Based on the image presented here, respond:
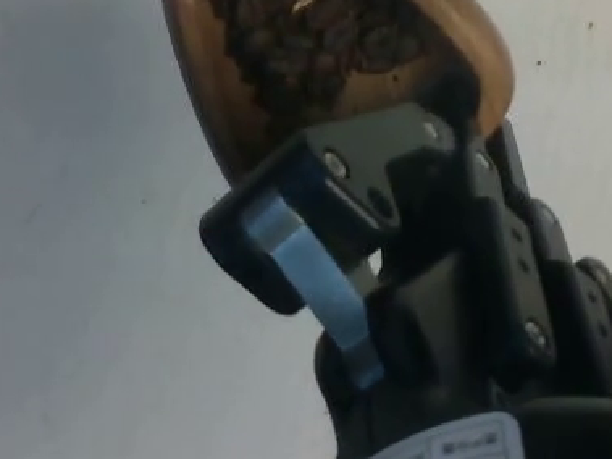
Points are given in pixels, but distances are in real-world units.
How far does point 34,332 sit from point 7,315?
1.6 centimetres

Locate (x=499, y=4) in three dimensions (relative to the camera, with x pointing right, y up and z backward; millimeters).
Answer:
(84, 98, -431)

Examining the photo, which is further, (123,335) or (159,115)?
(123,335)

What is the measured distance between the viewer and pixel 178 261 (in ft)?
1.577

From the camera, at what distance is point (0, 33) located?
0.404m

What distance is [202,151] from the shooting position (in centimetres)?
44.9

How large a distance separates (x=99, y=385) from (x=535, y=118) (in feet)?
0.856

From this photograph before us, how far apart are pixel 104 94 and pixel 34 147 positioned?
0.040 meters

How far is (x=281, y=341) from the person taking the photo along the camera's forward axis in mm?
521

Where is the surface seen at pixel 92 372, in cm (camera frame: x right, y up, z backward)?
(-11.1, -7.5, -51.2)

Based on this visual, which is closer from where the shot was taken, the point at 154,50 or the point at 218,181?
the point at 154,50

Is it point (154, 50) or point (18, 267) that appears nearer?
point (154, 50)

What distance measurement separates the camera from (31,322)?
0.488 meters

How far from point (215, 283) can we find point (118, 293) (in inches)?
1.88

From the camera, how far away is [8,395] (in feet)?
1.679

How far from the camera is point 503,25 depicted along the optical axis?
43.6cm

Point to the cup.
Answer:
[310, 13]

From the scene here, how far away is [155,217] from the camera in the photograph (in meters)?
0.465
